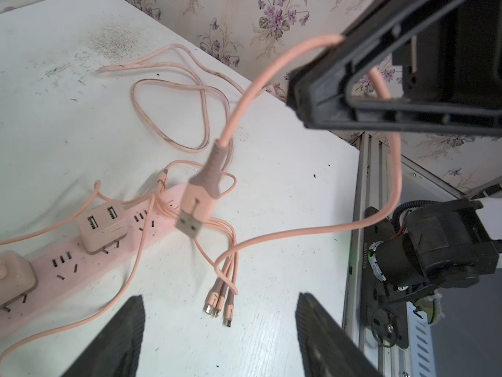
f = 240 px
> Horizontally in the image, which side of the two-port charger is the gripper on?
Right
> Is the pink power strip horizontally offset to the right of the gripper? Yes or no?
No
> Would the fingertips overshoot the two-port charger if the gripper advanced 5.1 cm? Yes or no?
No
